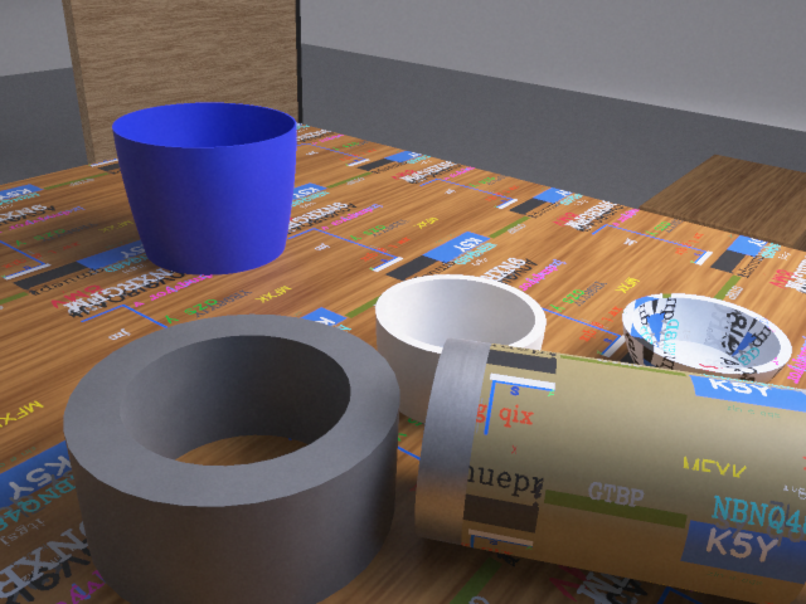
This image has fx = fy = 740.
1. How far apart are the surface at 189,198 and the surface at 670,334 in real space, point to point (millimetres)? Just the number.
266
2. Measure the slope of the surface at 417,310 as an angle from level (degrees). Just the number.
85
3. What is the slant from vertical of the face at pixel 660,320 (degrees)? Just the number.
24
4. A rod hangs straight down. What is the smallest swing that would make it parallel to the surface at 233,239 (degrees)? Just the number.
9
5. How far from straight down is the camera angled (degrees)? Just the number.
62
